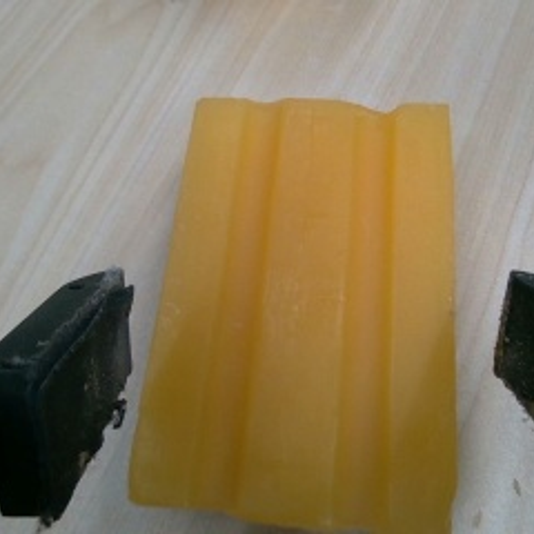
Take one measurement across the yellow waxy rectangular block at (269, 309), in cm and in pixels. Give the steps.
Actual size ≈ 6.8 cm
Endpoints: (161, 303), (451, 321)
Size in the image = √((451 − 161)² + (321 − 303)²) = 291 px
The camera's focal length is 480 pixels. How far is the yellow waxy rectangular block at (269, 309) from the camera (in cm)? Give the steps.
Depth = focal length × actual size / size in the image = 480 × 6.8 / 291 = 11.2 cm
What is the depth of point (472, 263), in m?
0.146
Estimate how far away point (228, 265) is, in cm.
11.9
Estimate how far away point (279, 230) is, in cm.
12.0
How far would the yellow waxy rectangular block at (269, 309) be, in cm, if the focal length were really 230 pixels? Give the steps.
Depth = focal length × actual size / size in the image = 230 × 6.8 / 291 = 5.4 cm
